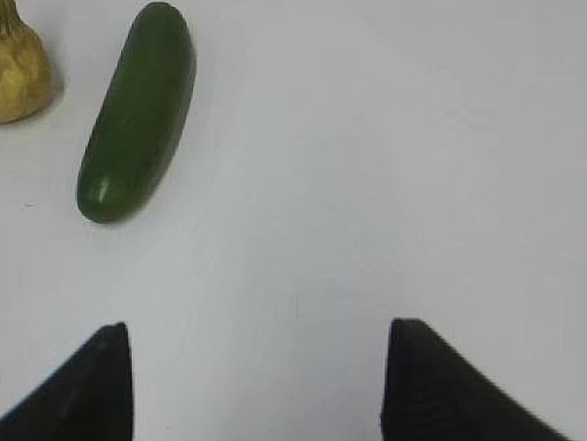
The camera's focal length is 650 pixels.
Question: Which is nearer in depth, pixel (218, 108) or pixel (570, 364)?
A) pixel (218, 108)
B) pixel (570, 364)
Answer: B

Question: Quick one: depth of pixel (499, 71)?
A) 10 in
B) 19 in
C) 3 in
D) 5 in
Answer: B

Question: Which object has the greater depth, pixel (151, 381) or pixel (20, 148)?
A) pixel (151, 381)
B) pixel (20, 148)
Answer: B

